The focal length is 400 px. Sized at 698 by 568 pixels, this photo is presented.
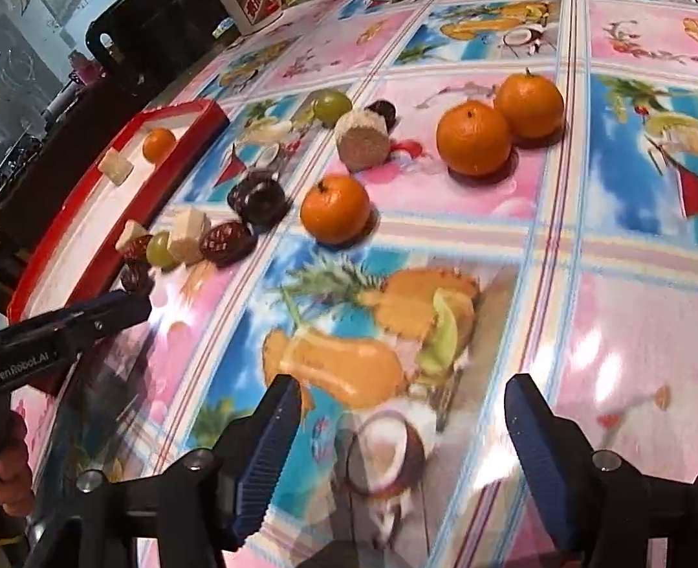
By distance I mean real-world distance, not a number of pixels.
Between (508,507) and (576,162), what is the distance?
0.15m

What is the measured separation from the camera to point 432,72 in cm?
24.9

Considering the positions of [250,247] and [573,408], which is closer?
[573,408]

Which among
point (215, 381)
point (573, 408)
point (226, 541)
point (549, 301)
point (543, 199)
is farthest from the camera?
point (215, 381)

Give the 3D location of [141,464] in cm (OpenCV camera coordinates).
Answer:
(-11.7, 9.7, 18.0)

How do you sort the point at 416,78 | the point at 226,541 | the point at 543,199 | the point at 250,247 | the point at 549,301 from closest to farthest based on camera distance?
1. the point at 226,541
2. the point at 549,301
3. the point at 543,199
4. the point at 250,247
5. the point at 416,78

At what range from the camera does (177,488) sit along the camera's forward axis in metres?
0.07

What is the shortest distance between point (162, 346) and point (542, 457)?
21.1cm

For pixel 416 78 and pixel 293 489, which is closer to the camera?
pixel 293 489

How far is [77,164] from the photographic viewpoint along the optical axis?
1.14 meters

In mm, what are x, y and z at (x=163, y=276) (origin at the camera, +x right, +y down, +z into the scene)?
(-129, -5, 254)

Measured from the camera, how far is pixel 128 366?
0.740ft

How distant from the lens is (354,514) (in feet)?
0.41

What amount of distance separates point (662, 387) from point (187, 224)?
0.25m

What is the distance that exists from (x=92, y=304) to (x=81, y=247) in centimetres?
22.7

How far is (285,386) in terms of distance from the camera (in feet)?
0.37

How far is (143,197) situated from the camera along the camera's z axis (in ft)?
0.95

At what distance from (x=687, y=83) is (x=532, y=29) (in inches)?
5.13

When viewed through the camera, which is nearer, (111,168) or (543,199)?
(543,199)

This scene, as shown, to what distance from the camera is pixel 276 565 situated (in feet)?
0.41

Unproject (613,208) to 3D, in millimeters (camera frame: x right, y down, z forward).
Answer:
(111, -33, 139)

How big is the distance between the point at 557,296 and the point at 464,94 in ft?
0.49

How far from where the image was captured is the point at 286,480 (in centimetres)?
14.4
